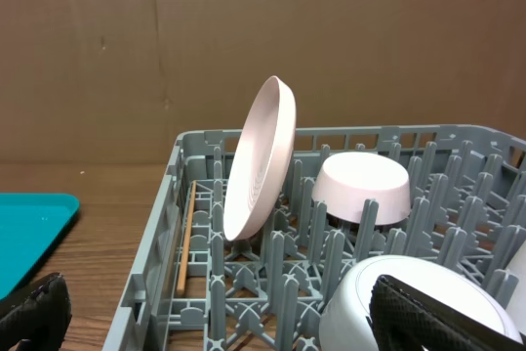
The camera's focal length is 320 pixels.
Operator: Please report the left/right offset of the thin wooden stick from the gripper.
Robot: Left by 40mm.
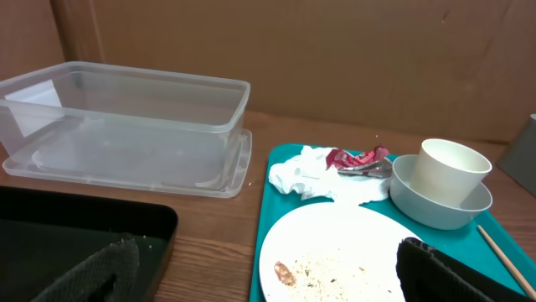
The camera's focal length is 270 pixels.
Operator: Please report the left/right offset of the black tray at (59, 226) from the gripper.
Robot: Left by 223mm.
